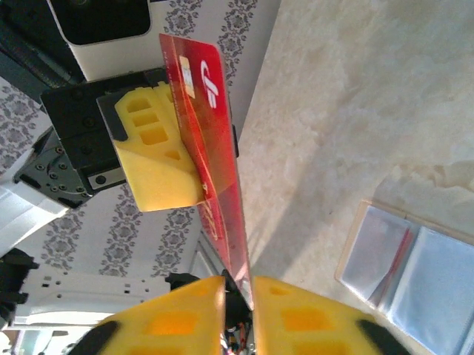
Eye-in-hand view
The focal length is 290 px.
Relative to the jaws, the side-to-side position of the red card is 0.4 inches left.
On the wrist cam picture, the red card is away from where the fingers aim, vertically, by 1.9 inches up.
